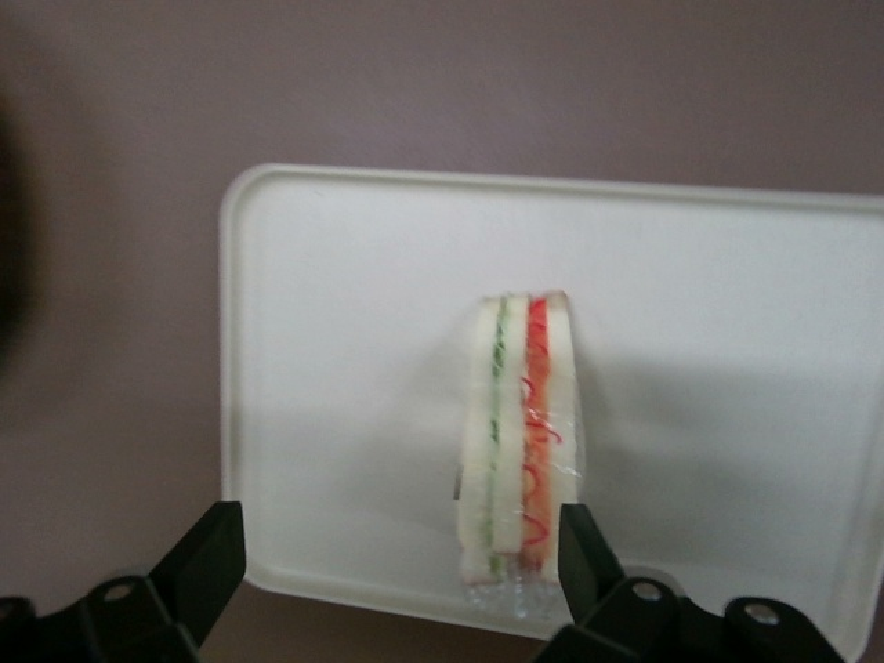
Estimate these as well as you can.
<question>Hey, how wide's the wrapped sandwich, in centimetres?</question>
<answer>~4.7 cm</answer>
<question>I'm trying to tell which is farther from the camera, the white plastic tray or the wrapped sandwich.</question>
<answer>the white plastic tray</answer>
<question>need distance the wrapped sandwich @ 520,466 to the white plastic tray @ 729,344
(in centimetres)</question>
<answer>~14.0 cm</answer>
